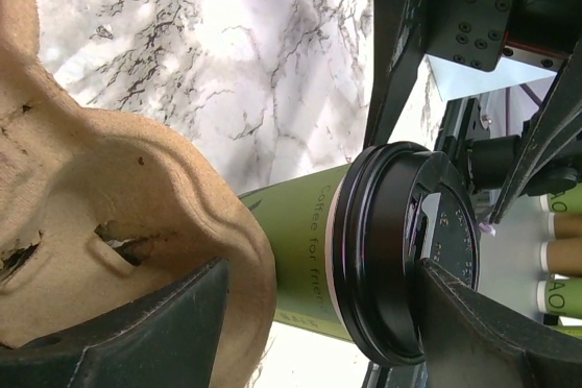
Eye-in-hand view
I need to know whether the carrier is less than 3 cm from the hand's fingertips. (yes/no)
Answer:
No
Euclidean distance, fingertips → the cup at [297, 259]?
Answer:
0.9 cm
